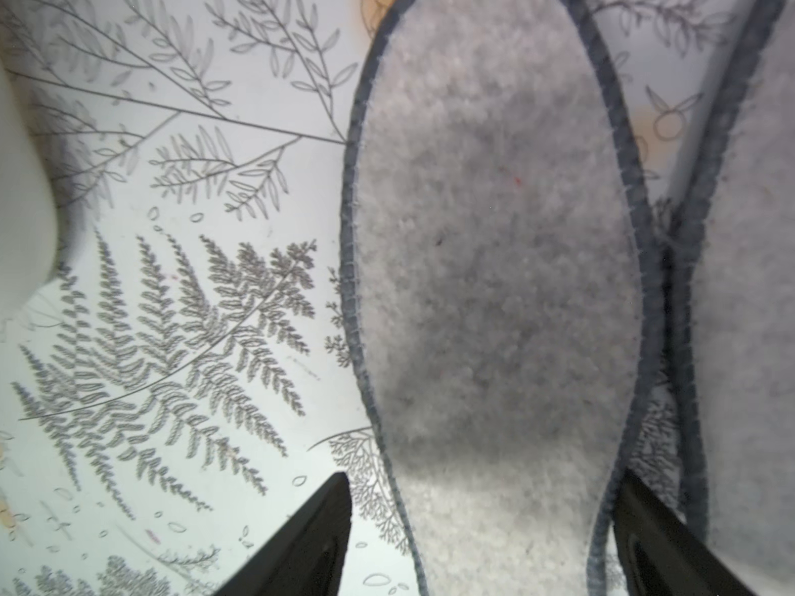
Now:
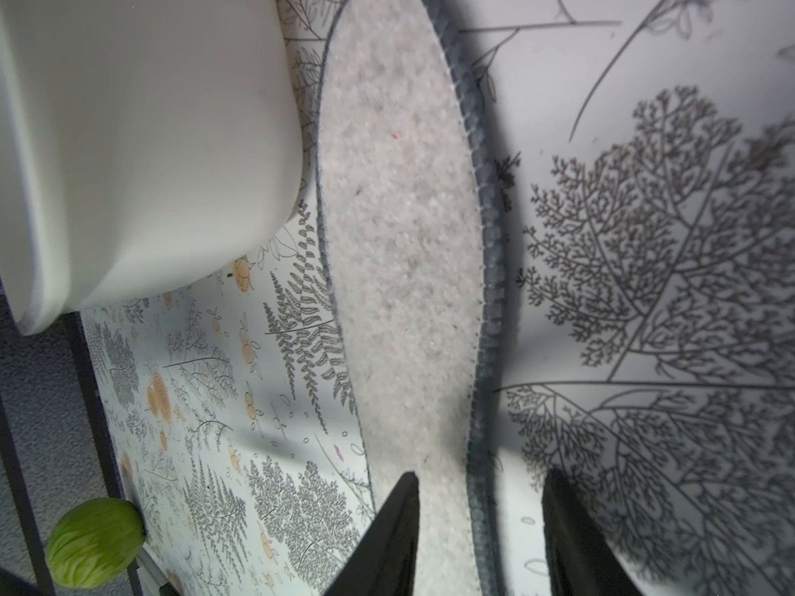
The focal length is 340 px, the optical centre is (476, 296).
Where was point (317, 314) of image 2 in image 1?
[102, 390]
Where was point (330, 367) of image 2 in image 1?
[130, 446]
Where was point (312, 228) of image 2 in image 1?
[83, 294]
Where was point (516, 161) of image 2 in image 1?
[311, 248]
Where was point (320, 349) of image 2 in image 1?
[112, 428]
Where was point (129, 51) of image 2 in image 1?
out of view
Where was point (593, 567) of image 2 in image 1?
on the gripper
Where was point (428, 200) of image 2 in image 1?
moved
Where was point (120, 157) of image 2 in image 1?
out of view
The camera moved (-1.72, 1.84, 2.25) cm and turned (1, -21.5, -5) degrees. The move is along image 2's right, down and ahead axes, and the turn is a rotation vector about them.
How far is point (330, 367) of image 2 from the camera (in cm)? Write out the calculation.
Same point in image 1: (130, 446)
Lens distortion: small, but non-square pixels can throw off triangulation
Depth ~ 15.0 cm
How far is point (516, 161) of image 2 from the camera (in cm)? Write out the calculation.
Same point in image 1: (311, 248)
Lens distortion: small, but non-square pixels can throw off triangulation
Depth ~ 8.6 cm
